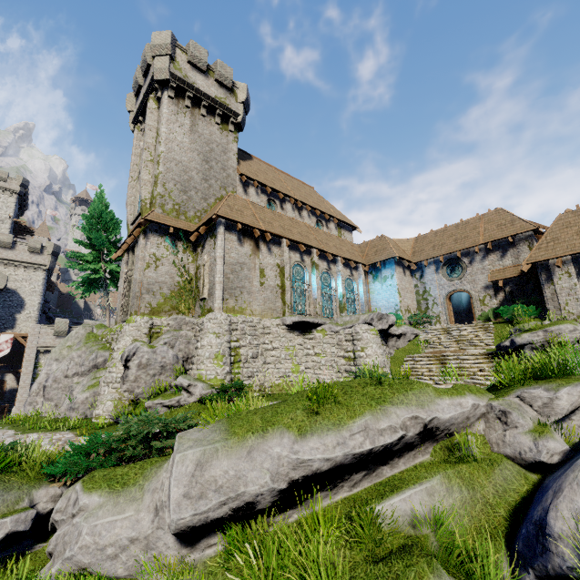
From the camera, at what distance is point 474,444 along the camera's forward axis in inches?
244

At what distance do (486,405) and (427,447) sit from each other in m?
1.65

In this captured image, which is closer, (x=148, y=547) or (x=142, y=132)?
(x=148, y=547)

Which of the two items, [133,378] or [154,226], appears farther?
[154,226]

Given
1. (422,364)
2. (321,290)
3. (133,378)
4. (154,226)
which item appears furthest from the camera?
(321,290)

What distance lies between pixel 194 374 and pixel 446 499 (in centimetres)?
1136

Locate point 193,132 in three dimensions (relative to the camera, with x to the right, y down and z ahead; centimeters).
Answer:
(-700, -1142, 2115)

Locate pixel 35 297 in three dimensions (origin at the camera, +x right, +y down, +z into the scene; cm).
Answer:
(-3577, 102, 4093)

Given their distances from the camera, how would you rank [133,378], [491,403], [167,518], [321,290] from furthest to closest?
[321,290] > [133,378] > [491,403] > [167,518]

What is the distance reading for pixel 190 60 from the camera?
69.6 ft

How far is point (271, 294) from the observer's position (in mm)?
19017

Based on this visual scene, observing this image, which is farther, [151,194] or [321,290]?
[321,290]

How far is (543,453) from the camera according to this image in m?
5.35

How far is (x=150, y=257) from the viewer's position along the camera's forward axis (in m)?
17.3

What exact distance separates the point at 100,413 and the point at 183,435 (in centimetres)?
975

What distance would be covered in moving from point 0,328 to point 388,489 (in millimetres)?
51208

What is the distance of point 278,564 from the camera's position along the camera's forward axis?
489cm

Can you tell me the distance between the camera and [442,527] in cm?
491

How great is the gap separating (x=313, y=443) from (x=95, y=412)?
42.0ft

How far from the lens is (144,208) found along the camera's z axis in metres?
18.7

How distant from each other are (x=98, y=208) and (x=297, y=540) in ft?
94.0

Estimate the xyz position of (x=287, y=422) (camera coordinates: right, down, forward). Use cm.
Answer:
(-5, 260, 571)

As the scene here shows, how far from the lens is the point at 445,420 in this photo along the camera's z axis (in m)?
6.08
